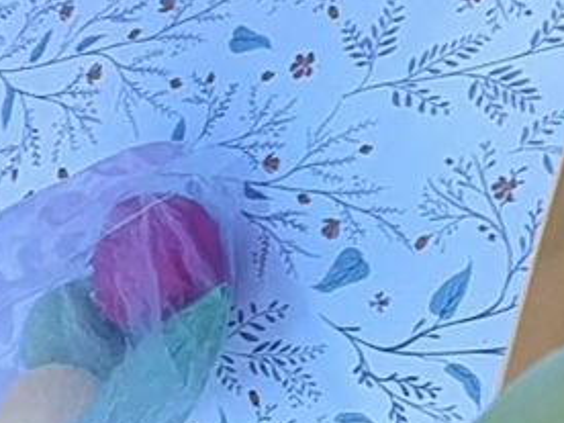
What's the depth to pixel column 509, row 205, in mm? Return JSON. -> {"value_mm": 334}
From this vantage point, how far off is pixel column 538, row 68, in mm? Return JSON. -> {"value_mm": 339}
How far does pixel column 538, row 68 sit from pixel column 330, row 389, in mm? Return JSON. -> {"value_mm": 202}
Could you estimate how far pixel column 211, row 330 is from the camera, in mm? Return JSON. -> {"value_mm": 347}
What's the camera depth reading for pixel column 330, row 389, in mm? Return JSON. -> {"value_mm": 364}
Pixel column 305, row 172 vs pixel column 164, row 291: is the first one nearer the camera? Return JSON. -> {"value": false}
